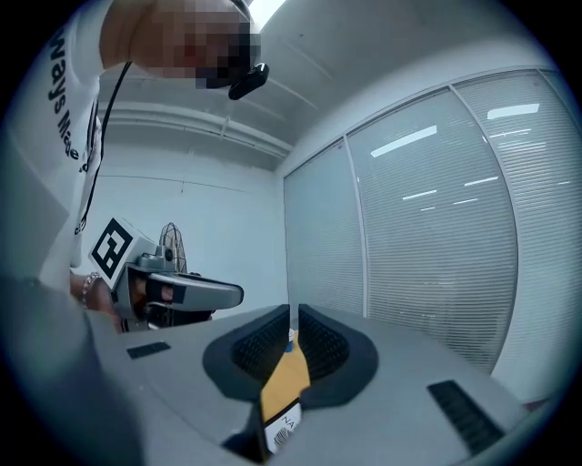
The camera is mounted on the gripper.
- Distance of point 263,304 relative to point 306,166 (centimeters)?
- That's roughly 194.5 cm.
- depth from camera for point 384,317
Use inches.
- The depth is 34.2 in.
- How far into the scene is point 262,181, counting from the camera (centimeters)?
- Estimated at 211.6 cm.
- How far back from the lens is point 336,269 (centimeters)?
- The camera is 127.3 cm from point 336,269.
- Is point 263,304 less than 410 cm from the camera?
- yes
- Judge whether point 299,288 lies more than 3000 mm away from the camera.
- no
